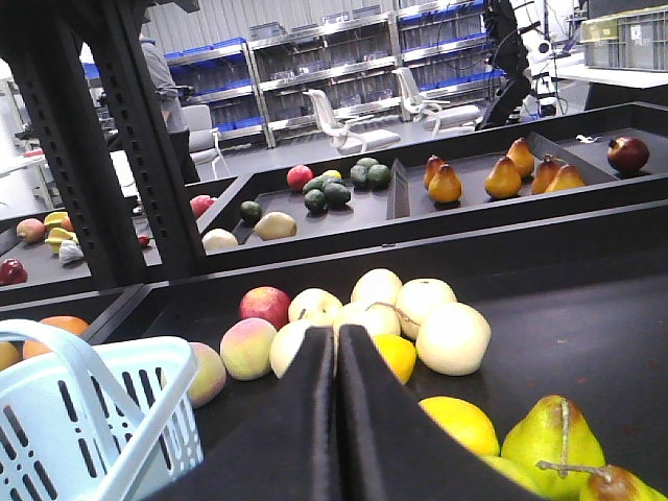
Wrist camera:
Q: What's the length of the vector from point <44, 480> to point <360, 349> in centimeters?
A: about 52.6 cm
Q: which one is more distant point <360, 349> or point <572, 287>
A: point <572, 287>
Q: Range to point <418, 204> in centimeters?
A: about 122.3 cm
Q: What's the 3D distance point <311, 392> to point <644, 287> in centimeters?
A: about 72.9 cm
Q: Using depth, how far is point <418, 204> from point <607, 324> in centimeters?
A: about 64.0 cm
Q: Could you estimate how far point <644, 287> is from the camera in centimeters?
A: about 68.4 cm
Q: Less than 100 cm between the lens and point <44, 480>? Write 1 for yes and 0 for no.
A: 1
